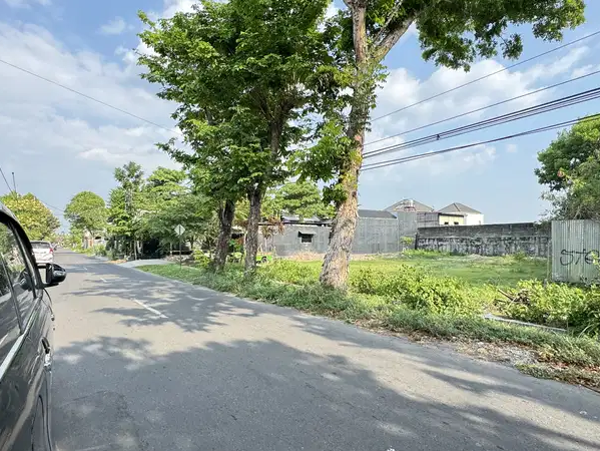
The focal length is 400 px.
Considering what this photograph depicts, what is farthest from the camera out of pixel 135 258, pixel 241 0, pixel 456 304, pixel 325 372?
pixel 135 258

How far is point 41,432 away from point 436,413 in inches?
117

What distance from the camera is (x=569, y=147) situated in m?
33.8

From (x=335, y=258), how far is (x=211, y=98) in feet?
22.4

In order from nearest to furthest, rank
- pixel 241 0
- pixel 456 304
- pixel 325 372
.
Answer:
pixel 325 372
pixel 456 304
pixel 241 0

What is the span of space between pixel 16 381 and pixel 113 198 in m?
38.6

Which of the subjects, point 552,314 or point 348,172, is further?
point 348,172

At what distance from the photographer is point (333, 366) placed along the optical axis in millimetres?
4701

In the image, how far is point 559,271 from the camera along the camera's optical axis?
13.3 meters

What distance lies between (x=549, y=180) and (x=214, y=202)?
33.4m

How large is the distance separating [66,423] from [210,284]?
9.87 metres

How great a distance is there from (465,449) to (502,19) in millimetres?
12028

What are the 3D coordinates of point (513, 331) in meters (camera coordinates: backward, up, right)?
(-5.91, -1.56, 3.13)

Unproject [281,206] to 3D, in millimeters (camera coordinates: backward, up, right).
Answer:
(-30290, 1356, -1382)

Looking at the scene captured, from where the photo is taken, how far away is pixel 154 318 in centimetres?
749

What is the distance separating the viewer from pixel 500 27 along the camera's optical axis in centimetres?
1160

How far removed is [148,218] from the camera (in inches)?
1027

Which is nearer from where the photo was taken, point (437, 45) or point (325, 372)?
point (325, 372)

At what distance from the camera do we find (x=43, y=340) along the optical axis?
2.42 metres

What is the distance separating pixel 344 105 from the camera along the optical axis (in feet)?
34.2

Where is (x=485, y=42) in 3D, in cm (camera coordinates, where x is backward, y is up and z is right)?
(-1201, 531, 538)

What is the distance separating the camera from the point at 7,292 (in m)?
2.03
